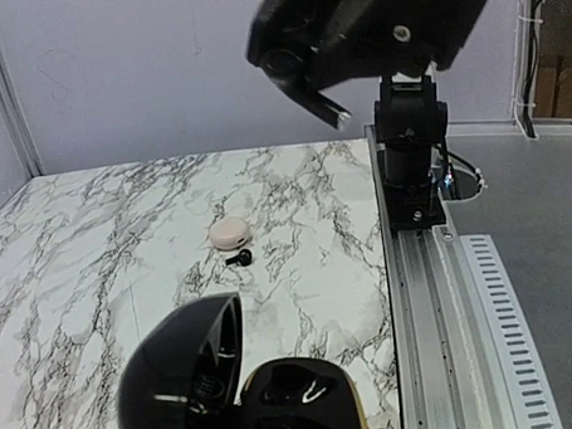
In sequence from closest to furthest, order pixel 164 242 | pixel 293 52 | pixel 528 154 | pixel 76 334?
pixel 293 52 → pixel 76 334 → pixel 164 242 → pixel 528 154

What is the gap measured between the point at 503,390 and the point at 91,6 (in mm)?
831

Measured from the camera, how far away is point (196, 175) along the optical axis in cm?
67.4

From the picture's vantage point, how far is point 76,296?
46.7 centimetres

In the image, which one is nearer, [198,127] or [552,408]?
[552,408]

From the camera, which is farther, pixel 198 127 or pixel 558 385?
pixel 198 127

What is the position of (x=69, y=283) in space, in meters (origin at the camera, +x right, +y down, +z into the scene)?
(-0.275, 0.086, 0.487)

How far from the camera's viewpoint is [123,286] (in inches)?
18.58

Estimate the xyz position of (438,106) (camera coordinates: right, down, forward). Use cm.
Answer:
(17.5, -12.6, 46.0)

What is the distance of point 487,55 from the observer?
64.3 centimetres

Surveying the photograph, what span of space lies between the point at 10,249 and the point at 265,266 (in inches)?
17.01

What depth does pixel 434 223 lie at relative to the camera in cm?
48.4

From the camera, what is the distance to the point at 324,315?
39.3cm

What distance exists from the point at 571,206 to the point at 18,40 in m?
1.007

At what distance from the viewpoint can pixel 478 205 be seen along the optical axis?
19.90 inches

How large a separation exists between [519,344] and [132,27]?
2.456ft

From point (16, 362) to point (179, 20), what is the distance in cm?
58.2

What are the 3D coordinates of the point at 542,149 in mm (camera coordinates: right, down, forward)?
(421, -110, 607)

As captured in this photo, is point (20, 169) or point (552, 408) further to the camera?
point (20, 169)

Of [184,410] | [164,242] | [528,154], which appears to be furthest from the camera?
[528,154]

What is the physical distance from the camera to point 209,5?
2.131ft

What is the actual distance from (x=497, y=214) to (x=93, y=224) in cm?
56.8

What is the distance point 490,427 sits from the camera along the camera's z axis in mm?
269
